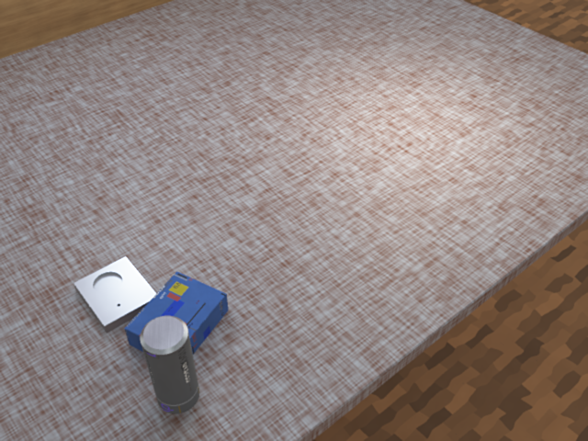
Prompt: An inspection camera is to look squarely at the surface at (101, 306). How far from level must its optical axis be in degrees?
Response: 90

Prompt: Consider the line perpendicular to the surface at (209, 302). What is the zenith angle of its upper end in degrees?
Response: 0

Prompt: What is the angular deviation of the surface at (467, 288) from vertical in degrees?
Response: 90

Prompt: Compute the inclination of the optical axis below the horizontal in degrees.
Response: 44

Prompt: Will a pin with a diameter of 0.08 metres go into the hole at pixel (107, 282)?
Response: Nope.

